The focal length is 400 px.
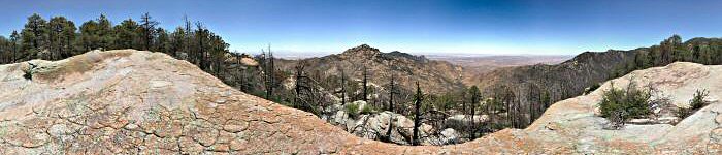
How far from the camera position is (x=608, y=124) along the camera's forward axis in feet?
35.8

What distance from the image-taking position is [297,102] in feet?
67.7

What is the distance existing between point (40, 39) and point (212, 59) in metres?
29.7

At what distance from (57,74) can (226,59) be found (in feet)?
209

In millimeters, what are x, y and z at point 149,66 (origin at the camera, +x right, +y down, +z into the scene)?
(-6286, -321, 11742)

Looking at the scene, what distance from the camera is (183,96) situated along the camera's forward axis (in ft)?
33.0

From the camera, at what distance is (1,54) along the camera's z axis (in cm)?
7325

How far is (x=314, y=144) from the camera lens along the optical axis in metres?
8.88

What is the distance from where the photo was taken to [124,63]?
11.9 m

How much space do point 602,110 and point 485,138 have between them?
637 cm

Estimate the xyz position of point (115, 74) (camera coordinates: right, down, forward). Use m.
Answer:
(-6.93, -0.07, 11.15)

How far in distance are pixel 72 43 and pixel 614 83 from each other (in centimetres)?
6644

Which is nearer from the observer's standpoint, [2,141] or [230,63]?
[2,141]

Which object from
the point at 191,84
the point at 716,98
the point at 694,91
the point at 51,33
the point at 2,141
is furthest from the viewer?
the point at 51,33

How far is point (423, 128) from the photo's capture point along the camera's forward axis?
51438 mm

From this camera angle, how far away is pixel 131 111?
9.30m

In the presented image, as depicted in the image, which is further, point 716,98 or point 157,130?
point 716,98

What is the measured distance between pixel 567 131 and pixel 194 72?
10.7 m

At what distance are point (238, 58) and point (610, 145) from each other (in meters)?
73.5

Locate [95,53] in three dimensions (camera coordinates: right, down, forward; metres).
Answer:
(-8.32, -0.76, 12.41)

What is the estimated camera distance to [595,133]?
9.96 metres

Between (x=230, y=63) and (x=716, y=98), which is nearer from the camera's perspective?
(x=716, y=98)

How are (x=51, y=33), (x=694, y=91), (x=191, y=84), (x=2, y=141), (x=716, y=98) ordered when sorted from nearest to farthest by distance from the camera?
(x=2, y=141)
(x=191, y=84)
(x=716, y=98)
(x=694, y=91)
(x=51, y=33)
